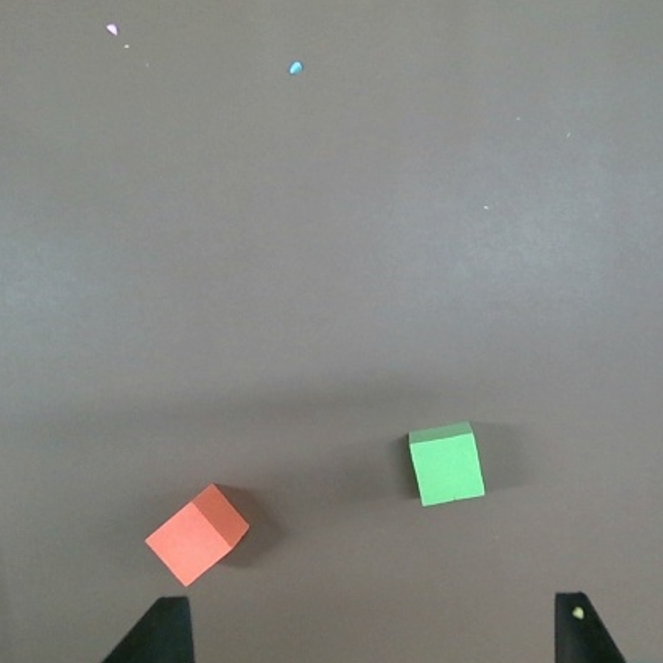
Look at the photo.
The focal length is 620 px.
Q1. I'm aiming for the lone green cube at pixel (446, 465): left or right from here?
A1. The answer is right.

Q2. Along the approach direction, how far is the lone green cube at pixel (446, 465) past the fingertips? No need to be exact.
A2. Estimated 39 cm.

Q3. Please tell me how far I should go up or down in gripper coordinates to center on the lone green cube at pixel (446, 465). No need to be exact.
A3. It's 7 cm down.

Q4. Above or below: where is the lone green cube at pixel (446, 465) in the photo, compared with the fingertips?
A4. In the photo, the lone green cube at pixel (446, 465) is above the fingertips.

